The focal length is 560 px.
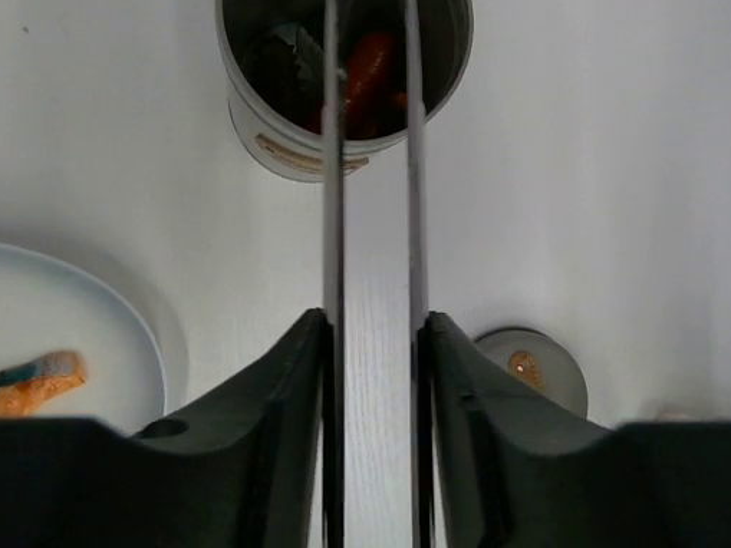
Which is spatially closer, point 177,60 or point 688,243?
point 177,60

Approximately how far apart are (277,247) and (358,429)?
0.444ft

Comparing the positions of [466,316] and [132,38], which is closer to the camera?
[132,38]

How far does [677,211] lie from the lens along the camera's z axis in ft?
1.391

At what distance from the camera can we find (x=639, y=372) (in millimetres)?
426

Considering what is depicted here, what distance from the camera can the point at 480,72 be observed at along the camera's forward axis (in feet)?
1.270

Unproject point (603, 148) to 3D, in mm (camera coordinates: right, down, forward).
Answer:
(179, -94, 409)

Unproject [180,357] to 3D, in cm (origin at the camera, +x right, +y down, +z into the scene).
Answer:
(-11.7, 5.3, 36.0)

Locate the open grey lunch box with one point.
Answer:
[292,149]

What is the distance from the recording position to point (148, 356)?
1.091 ft

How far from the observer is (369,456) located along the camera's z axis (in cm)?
38.9

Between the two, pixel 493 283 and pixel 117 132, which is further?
pixel 493 283

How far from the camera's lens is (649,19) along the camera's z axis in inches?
16.15

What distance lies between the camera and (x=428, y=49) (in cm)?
24.8

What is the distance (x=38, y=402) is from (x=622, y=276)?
40.2cm

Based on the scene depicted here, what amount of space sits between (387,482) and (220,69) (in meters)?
0.298

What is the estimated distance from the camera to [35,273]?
0.324m

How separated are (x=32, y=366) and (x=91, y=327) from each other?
3.9 centimetres
